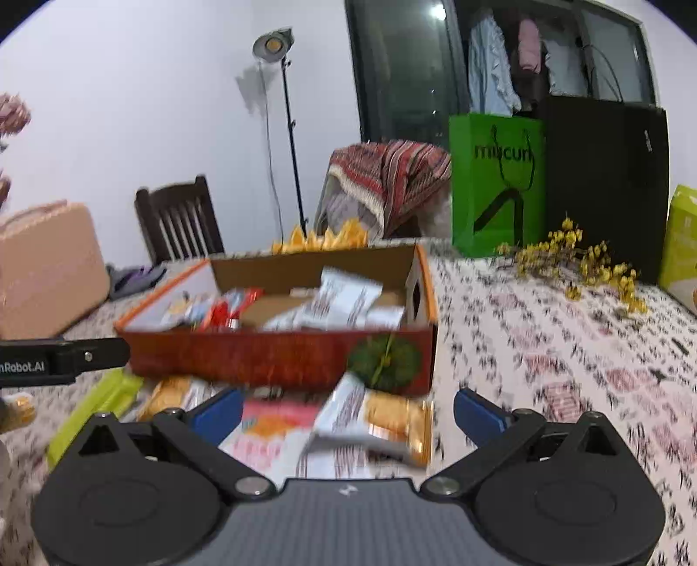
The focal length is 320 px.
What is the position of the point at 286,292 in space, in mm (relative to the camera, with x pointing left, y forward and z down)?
(95, 485, -33)

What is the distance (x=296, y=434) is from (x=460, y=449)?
0.407 feet

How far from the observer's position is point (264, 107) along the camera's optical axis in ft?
5.159

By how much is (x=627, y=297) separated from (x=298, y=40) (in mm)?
1988

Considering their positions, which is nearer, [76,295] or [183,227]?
[76,295]

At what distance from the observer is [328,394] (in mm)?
276

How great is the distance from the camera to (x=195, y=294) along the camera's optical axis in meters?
0.440

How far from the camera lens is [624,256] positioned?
0.411 metres

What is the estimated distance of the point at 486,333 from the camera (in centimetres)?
34.0

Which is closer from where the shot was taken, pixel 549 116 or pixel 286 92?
pixel 549 116

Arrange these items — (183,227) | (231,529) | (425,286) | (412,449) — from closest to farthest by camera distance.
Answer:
(231,529)
(412,449)
(425,286)
(183,227)

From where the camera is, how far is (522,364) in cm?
28.2

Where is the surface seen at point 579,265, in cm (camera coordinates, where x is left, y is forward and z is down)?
(-35.2, 40.3, -7.5)

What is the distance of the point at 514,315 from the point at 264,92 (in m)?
1.841

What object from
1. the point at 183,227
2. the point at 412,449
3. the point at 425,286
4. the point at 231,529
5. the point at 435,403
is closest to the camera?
the point at 231,529

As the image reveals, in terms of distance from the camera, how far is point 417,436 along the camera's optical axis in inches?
8.42

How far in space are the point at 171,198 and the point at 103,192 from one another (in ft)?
0.980

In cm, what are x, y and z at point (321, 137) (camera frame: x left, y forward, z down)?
(15.9, 164.6, -100.9)

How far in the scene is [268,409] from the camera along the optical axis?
263 mm

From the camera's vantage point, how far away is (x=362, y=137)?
1758 mm

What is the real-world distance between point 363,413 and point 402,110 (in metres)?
2.028

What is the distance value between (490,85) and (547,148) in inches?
83.29

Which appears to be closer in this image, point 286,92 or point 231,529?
point 231,529
